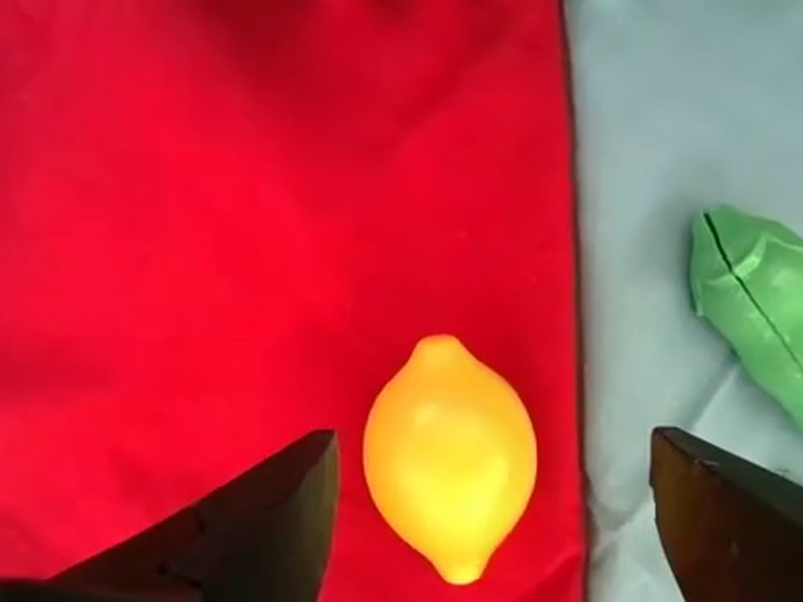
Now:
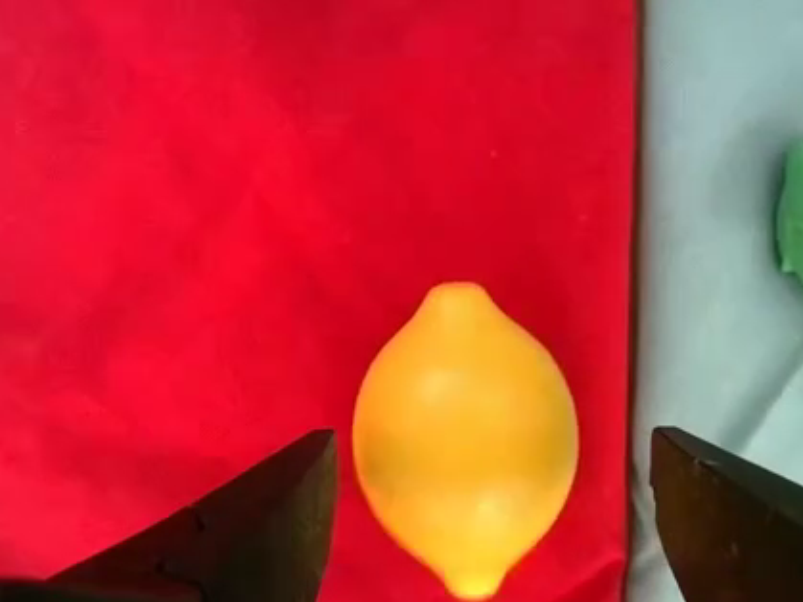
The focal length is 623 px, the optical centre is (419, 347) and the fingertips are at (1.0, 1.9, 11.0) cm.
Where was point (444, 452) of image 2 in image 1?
[434, 466]
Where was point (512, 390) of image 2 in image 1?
[485, 416]
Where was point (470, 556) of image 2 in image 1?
[457, 549]
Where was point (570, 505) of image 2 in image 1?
[532, 506]
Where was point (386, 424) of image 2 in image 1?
[387, 446]
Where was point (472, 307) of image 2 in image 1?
[451, 353]
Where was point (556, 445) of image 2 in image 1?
[520, 460]
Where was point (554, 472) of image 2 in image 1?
[519, 481]
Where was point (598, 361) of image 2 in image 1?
[551, 393]
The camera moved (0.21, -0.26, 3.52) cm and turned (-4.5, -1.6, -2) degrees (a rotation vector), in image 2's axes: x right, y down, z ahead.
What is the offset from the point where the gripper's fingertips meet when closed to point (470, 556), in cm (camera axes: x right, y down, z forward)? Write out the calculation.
Match in image 1: (457, 549)
Lens distortion: small
Corrected for the turn = (457, 549) rotated by (4.5, 1.6, 2) degrees = (467, 498)
Shift in y = 498 - 556 = -58 px
Pixels from centre = 498 - 347 = 151 px
Depth = (focal length · move down - pixels from centre · move ahead) / shift = (623 · (-0.26) - 151 · 3.52) / (-58) = (-161.98 - 531.52) / (-58) = -693.5 / (-58) = 12.0 cm
Right of the camera = (x - centre x) · depth / focal length = (470 - 419) · 12.0 / 623 = 1.0 cm
Down from the camera = (y - centre y) · depth / focal length = (556 - 347) · 12.0 / 623 = 4.0 cm
From the fingertips = (right, down, depth) - fingertips = (1.0, 4.0, 12.0) - (1.0, 1.9, 11.0) = (0.0, 2.1, 1.0) cm
Between the fingers? no
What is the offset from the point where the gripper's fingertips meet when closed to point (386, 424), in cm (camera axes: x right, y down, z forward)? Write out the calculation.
Match in image 1: (387, 446)
Lens distortion: small
Corrected for the turn = (387, 446) rotated by (4.5, 1.6, 2) degrees = (402, 395)
Shift in y = 395 - 424 = -29 px
Pixels from centre = 395 - 347 = 48 px
Depth = (focal length · move down - pixels from centre · move ahead) / shift = (623 · (-0.26) - 48 · 3.52) / (-29) = (-161.98 - 168.96) / (-29) = -330.94 / (-29) = 11.4 cm
Right of the camera = (x - centre x) · depth / focal length = (386 - 419) · 11.4 / 623 = -0.6 cm
Down from the camera = (y - centre y) · depth / focal length = (424 - 347) · 11.4 / 623 = 1.4 cm
From the fingertips = (right, down, depth) - fingertips = (-0.6, 1.4, 11.4) - (1.0, 1.9, 11.0) = (-1.6, -0.5, 0.4) cm
Between the fingers? maybe
